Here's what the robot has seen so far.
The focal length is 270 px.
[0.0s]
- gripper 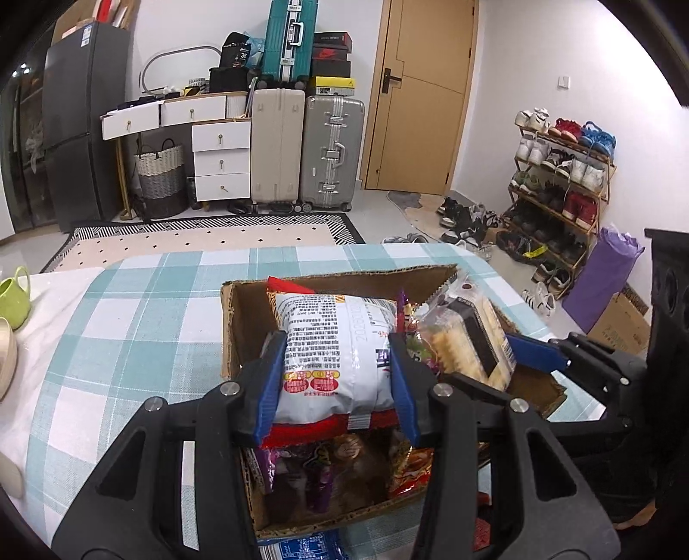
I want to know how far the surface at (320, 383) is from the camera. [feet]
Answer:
about 0.3 feet
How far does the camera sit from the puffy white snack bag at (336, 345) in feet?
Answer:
about 0.4 feet
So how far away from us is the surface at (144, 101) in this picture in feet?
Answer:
about 4.4 feet
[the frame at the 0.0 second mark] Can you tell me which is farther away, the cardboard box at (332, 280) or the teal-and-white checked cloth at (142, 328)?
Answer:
the teal-and-white checked cloth
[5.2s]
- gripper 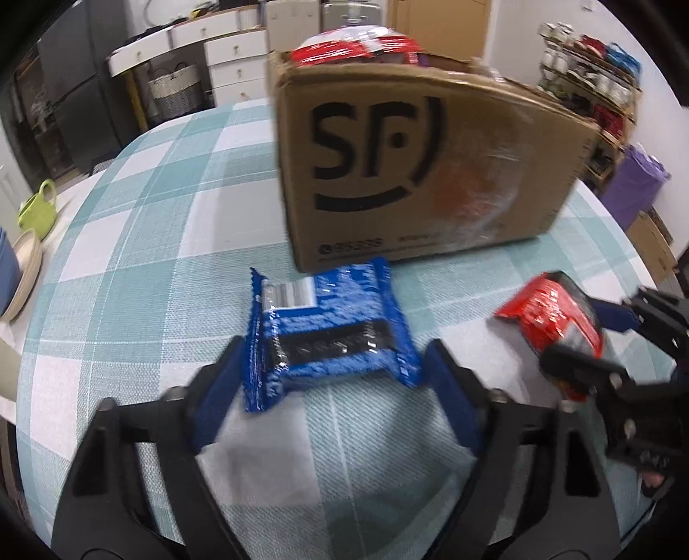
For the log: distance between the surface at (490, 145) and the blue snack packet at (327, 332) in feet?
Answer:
about 0.4 feet
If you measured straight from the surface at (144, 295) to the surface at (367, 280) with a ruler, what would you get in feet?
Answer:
about 0.6 feet
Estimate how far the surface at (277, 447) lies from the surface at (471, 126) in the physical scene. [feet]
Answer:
about 0.7 feet
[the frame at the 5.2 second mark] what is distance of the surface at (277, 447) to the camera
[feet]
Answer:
about 0.4 feet
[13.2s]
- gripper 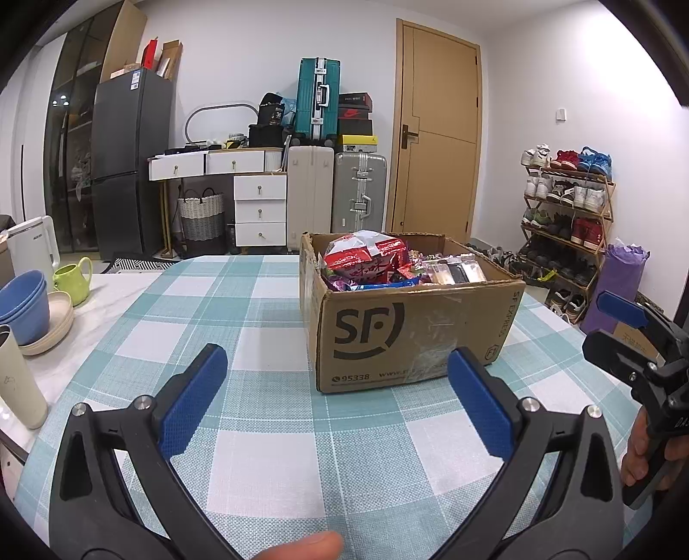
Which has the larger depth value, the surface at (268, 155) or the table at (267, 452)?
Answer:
the surface at (268, 155)
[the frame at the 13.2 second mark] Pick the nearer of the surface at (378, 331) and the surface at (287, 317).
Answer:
the surface at (378, 331)
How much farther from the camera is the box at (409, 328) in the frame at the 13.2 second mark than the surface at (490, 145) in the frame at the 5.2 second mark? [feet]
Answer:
0.5 feet
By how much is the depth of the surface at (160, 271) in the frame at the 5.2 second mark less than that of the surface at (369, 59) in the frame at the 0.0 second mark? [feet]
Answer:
6.6 feet
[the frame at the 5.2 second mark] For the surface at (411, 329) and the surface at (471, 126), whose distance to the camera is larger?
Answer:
the surface at (411, 329)
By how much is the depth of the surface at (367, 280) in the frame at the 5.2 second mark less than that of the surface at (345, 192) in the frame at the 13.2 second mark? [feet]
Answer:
6.3 feet
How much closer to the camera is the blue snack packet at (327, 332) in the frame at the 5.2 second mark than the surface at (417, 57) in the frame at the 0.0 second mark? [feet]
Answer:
6.9 feet
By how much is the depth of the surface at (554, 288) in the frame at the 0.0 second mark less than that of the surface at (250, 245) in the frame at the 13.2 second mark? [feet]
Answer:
2.2 feet
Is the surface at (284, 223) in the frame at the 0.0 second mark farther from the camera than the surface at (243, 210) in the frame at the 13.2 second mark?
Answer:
no
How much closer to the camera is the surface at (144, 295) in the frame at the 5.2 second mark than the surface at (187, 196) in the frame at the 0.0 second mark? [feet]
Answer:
5.9 feet
